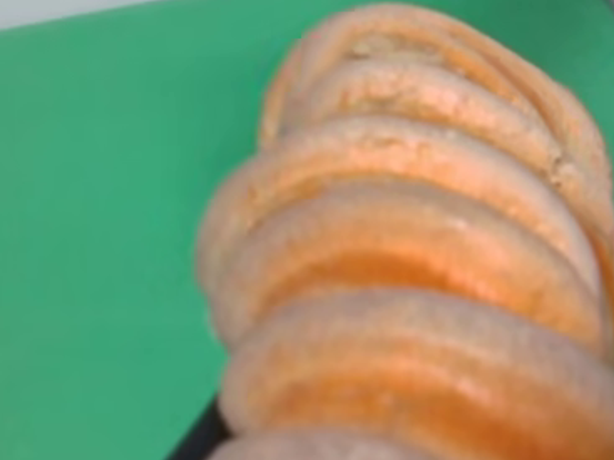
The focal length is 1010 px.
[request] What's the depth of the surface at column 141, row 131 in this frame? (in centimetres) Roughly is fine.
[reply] 54
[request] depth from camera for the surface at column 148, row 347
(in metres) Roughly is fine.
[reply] 0.44
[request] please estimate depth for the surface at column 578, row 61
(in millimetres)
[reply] 536
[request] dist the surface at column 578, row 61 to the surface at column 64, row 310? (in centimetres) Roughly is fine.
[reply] 29
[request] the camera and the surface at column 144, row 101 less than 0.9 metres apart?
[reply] Yes
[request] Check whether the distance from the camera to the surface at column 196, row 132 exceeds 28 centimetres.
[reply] Yes
